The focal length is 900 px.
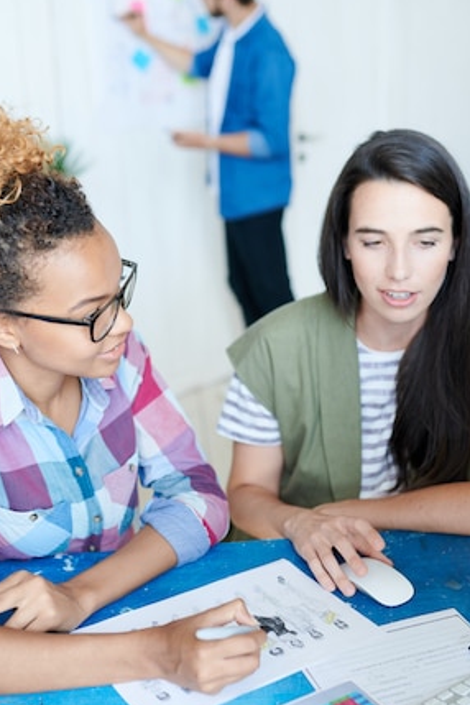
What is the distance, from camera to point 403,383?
1484 millimetres

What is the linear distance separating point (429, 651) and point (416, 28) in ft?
14.1

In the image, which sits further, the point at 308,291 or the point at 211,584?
the point at 308,291

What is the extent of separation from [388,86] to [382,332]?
3.32m

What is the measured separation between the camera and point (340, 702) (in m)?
0.90

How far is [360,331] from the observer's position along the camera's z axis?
1536 mm

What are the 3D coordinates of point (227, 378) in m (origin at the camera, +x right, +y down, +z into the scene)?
(-0.03, 0.12, 4.01)

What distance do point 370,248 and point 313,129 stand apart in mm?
2890

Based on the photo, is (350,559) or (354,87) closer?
(350,559)

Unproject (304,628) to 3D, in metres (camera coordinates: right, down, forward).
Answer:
(0.08, 0.32, 1.03)

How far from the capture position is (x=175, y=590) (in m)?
1.14

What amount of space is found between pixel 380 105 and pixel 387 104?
0.05m

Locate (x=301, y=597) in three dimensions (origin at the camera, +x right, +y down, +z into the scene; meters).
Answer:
(0.08, 0.30, 1.10)

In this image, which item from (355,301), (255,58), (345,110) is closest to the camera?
(355,301)

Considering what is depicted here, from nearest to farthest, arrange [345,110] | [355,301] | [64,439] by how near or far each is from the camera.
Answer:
[64,439] → [355,301] → [345,110]

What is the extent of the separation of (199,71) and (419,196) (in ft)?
7.50

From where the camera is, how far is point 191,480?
136 centimetres

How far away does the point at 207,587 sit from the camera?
1.14 m

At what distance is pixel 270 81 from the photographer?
10.3 feet

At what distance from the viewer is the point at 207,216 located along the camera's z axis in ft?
12.3

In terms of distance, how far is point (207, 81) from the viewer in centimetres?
354

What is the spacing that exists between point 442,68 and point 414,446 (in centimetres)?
394

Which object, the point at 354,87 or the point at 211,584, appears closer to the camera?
the point at 211,584
